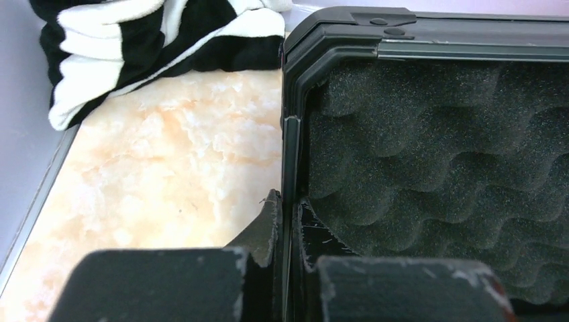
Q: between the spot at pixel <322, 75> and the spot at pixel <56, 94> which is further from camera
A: spot at pixel <56, 94>
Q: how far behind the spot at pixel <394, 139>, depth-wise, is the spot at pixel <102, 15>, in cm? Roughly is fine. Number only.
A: 12
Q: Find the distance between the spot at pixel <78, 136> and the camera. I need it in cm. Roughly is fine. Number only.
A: 32
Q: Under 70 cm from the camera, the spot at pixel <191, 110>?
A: Yes.
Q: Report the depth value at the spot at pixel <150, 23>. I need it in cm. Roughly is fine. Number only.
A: 30
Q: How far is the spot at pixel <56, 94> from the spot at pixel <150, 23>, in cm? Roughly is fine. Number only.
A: 13
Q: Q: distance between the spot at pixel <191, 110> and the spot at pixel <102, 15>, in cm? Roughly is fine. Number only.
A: 12
